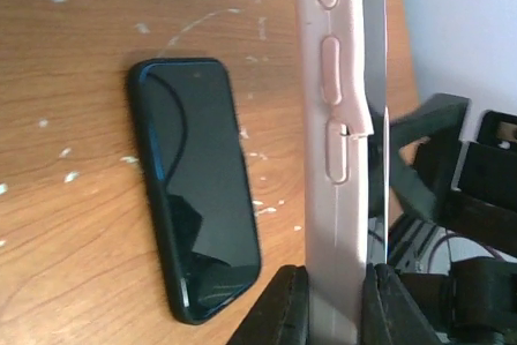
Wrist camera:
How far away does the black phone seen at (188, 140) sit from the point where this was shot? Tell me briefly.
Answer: About 25.9 centimetres.
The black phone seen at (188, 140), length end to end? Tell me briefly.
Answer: around 14.9 centimetres
